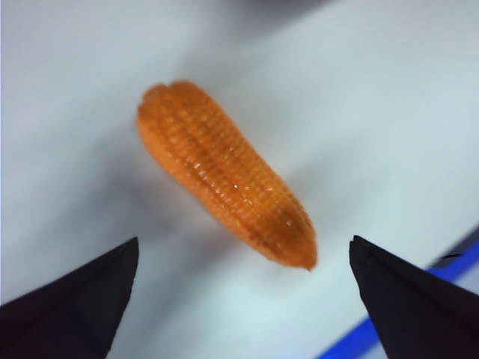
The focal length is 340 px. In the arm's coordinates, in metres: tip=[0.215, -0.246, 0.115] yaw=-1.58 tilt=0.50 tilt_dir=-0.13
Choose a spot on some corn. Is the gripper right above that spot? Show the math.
Corn: pixel (225, 174)
Spot straight below the gripper: (238, 242)
Offset right in the image ≈ -0.007 m
Offset up in the image ≈ 0.037 m
Image right, in the arm's axes = (cos(yaw), sin(yaw)) = (cos(-1.58), sin(-1.58)) = (-0.009, -1.000)
Image up, in the arm's axes = (-sin(yaw), cos(yaw)) = (1.000, -0.009)
Move = offset right × image right + offset up × image up = -0.007 × (-0.009, -1.000) + 0.037 × (1.000, -0.009) = (0.037, 0.007) m
New position = tip + move = (0.215, -0.246) + (0.037, 0.007) = (0.252, -0.239) m
Distance to move = √(0.037² + 0.007²) = 0.038 m
Lined up (within 0.02 m)? 0.038 ≥ 0.02, so no
